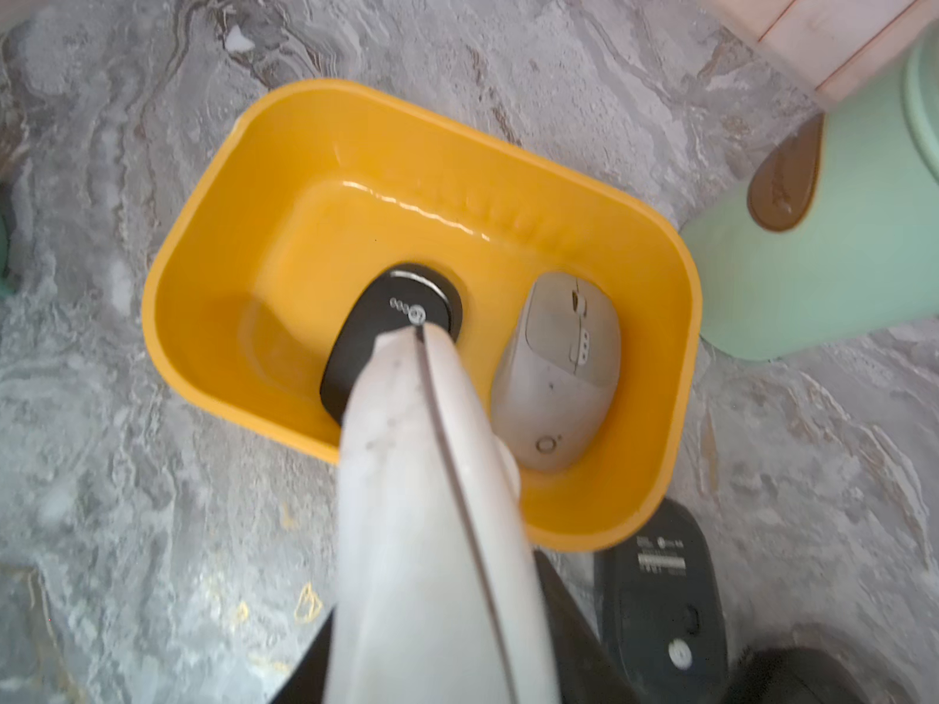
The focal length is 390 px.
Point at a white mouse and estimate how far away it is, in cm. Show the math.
Position in the image: (560, 362)
Opposite edges: (504, 353), (612, 396)
Apparent size = √((612 - 504)² + (396 - 353)²) = 116 px
Physical size ≈ 6.0 cm
Distance = focal length · physical size / apparent size = 390 · 6.0 / 116 = 20.2 cm
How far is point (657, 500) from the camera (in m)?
0.171
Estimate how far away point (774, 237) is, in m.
0.200
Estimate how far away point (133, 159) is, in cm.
25.1
